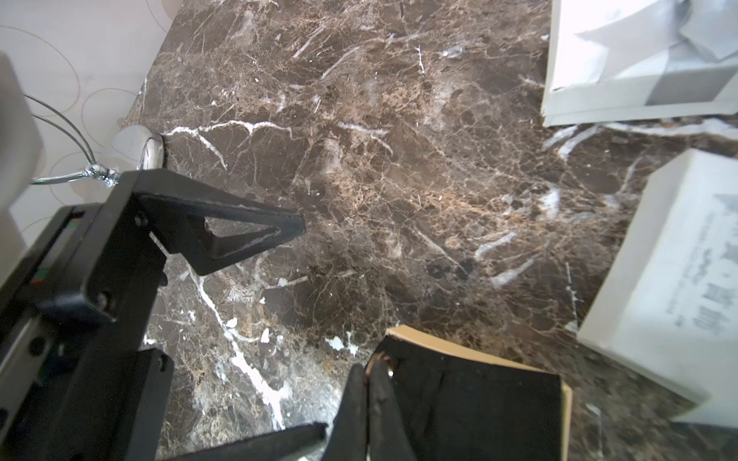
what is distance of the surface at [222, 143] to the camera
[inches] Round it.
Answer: Looks like 11 inches.
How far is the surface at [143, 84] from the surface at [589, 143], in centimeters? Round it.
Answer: About 58 centimeters, straight-line.
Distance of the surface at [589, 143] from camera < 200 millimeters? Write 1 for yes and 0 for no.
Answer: 1
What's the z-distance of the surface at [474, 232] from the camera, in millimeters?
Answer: 150 millimeters.
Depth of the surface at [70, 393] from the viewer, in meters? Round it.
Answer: It's about 0.09 meters away.
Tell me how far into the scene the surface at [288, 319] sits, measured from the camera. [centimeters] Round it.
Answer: I'd estimate 19 centimeters.
